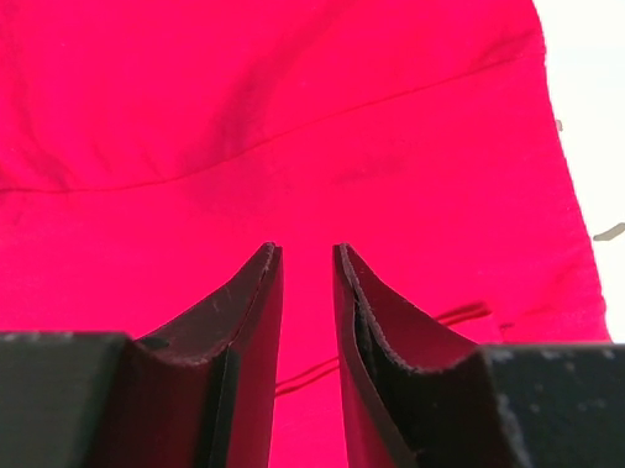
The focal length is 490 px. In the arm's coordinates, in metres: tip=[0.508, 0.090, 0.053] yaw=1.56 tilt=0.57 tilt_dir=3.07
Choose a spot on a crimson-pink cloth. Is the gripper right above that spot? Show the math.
Crimson-pink cloth: at (161, 82)
Where the gripper would land: (302, 212)
Error right in the picture ≈ -0.048 m
Error up in the picture ≈ 0.048 m
Picture right, in the arm's axes = (cos(yaw), sin(yaw)) = (cos(1.56), sin(1.56)) = (0.011, 1.000)
Picture up, in the arm's axes = (-sin(yaw), cos(yaw)) = (-1.000, 0.011)
Move = error right × picture right + error up × picture up = -0.048 × (0.011, 1.000) + 0.048 × (-1.000, 0.011) = (-0.049, -0.047) m
Goal = tip + move = (0.508, 0.090) + (-0.049, -0.047) = (0.459, 0.043) m
Distance to move = √((-0.049)² + (-0.047)²) = 0.068 m
Lined up (within 0.02 m)? 0.068 ≥ 0.02, so no
